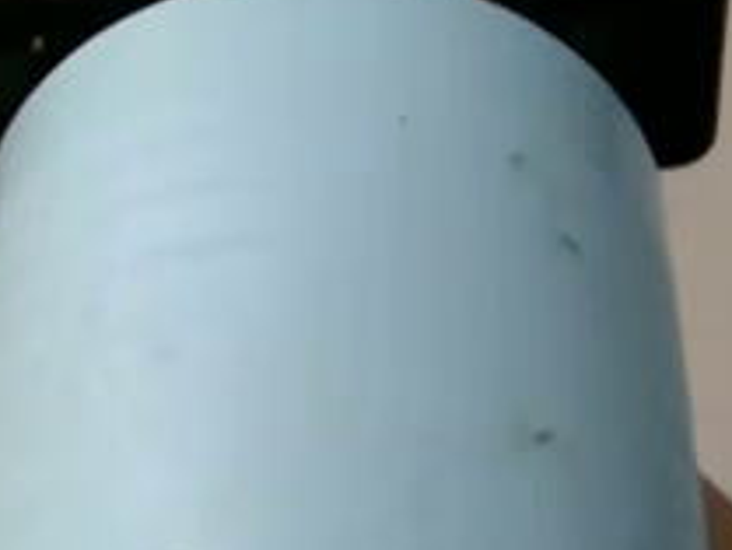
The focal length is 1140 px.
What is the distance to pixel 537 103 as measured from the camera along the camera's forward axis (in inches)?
4.18

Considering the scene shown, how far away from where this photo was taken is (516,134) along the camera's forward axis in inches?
4.02

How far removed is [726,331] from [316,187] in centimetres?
60.4

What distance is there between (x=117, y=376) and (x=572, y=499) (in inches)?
1.39

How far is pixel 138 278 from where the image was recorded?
0.300 feet

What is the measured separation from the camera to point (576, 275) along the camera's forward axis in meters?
0.097

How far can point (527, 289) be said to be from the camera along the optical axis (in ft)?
0.303

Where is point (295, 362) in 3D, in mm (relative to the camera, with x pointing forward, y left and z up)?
(84, 5, -7)

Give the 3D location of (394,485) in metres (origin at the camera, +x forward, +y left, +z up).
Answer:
(0.079, -0.002, -0.015)

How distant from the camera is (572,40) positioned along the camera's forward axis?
0.203 metres

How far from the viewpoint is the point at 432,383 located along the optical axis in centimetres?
8.4

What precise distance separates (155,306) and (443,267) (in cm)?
2.3

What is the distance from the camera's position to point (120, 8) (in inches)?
6.93

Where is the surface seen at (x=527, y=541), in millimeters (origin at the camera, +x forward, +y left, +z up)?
(79, -11, -18)

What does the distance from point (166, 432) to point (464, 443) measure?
0.071 feet

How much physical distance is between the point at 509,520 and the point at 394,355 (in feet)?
0.048

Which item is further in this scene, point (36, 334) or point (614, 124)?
point (614, 124)

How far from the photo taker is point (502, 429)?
84 mm

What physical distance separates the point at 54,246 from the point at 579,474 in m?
0.049
